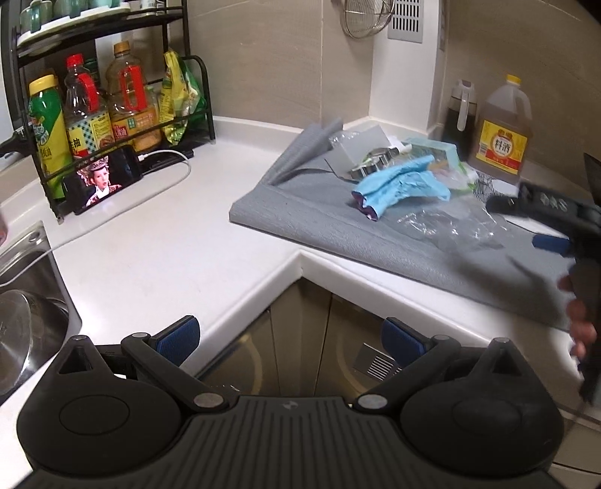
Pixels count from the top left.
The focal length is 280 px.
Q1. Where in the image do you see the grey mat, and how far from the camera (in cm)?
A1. (338, 226), 31 centimetres

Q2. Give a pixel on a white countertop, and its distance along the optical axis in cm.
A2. (158, 241), 34 centimetres

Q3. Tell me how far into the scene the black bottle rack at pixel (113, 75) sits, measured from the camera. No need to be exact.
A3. roughly 39 centimetres

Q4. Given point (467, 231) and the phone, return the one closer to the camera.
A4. point (467, 231)

